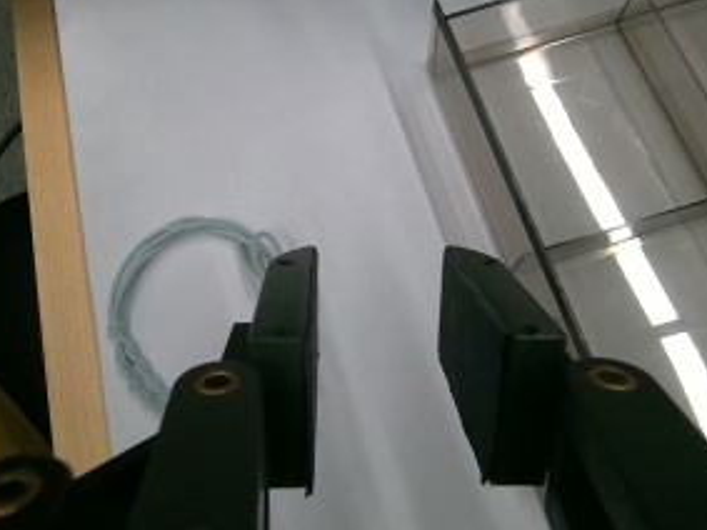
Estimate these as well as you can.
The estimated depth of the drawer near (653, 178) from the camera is 17 cm.
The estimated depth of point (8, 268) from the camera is 29 cm.
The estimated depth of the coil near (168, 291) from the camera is 16 cm.
